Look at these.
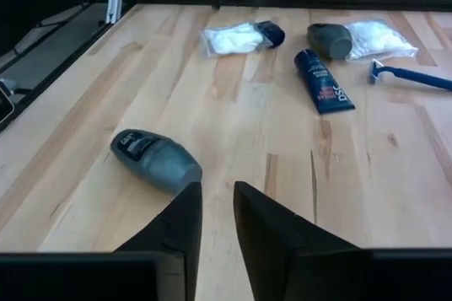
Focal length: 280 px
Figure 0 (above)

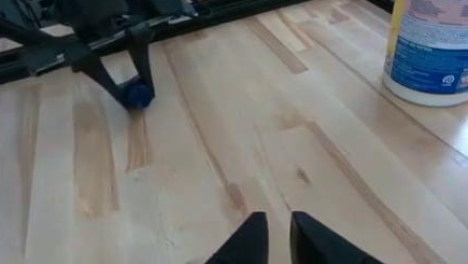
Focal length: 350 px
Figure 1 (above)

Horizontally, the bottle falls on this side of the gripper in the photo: right
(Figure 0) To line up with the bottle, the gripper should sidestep left.
